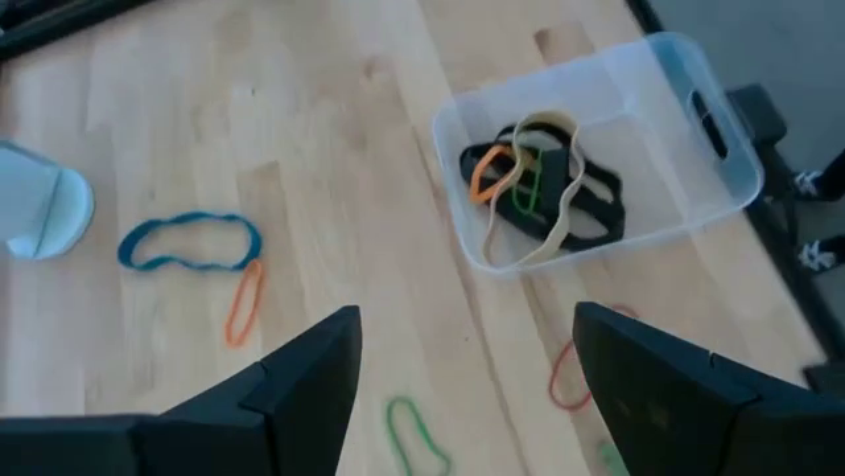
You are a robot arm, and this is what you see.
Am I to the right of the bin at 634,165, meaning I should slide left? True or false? false
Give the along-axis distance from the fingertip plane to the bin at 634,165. 10.8 in
